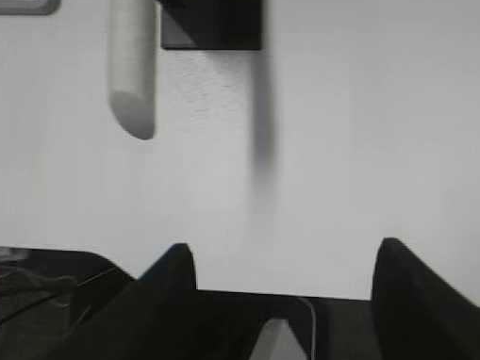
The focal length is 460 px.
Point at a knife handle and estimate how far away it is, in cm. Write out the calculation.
Pixel: (132, 58)
Edge pixels: (109, 55), (155, 56)
Size in pixels = √((155 − 109)² + (56 − 55)²) = 46 px
True size ≈ 2.0 cm
Depth = focal length × true size / size in pixels = 460 × 2.0 / 46 = 20.0 cm
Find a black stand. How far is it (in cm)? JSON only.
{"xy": [211, 10], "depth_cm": 32.7}
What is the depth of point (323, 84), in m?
0.35
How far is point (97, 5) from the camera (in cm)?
37.1
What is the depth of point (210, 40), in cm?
34.6
